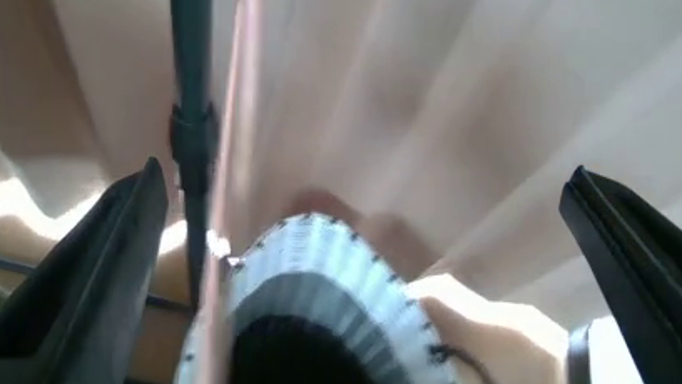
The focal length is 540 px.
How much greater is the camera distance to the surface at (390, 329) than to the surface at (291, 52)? The surface at (390, 329) sits 0.259 m further back.
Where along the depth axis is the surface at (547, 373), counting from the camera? About 1.188 m from the camera.
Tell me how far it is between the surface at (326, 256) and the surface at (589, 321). The distance is about 0.668 m.
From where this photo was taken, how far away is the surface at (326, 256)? It's 0.862 m away.
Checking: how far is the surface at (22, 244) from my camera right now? 1.024 m or so.
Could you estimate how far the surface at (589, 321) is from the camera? 1.176 m from the camera.
